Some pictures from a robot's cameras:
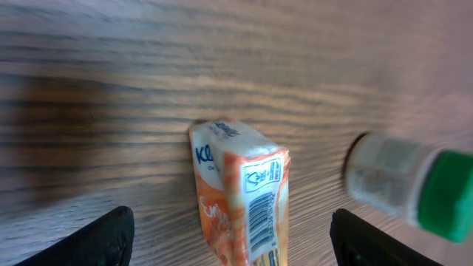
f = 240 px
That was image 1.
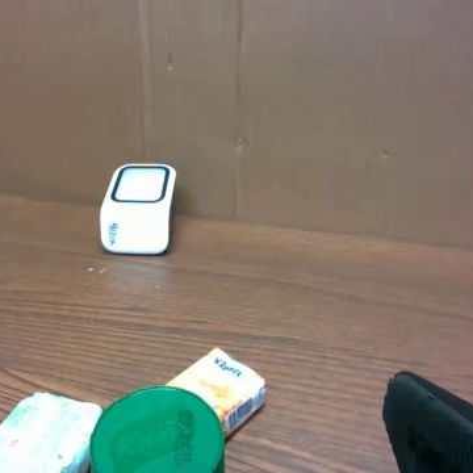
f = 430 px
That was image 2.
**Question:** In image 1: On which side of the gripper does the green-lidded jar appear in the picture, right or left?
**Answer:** right

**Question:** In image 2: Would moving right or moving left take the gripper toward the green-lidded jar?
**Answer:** left

